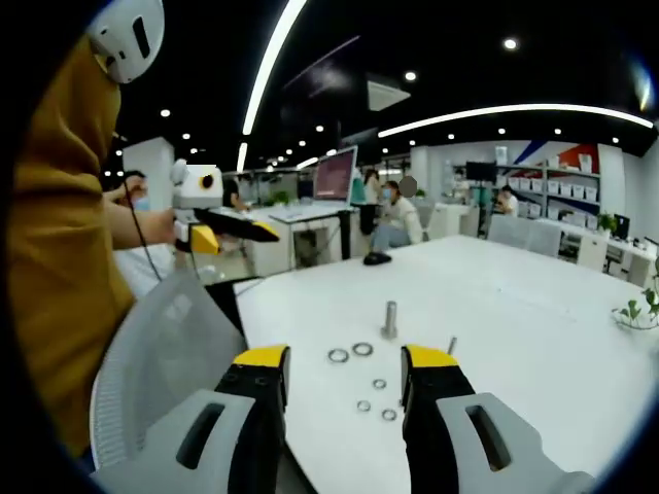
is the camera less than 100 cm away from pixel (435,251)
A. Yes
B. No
A
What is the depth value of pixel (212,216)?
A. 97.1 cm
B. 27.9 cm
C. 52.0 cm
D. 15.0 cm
B
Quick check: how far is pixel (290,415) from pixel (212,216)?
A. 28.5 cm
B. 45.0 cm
A
